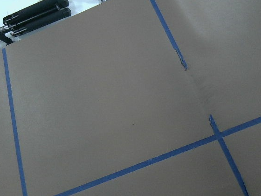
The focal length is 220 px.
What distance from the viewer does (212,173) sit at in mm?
385

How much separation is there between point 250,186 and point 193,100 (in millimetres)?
178

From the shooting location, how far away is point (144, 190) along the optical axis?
0.40m

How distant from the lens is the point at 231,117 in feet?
1.33

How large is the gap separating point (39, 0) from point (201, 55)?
57.1 centimetres

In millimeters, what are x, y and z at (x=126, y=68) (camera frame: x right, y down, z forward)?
(-9, -65, 483)

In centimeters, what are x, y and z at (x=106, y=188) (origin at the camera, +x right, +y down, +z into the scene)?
(-4.6, 17.4, 42.1)

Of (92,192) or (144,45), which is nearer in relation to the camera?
(92,192)

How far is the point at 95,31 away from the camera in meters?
0.53

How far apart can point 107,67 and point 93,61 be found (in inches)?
1.56

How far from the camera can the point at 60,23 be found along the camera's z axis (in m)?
0.56

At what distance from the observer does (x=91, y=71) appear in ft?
1.65

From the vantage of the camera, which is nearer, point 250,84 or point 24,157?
point 250,84

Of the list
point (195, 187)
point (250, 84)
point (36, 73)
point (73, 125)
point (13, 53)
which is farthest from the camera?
point (13, 53)

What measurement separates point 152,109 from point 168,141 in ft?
0.23

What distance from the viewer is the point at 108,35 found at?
0.52 m

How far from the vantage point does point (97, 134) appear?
1.492ft
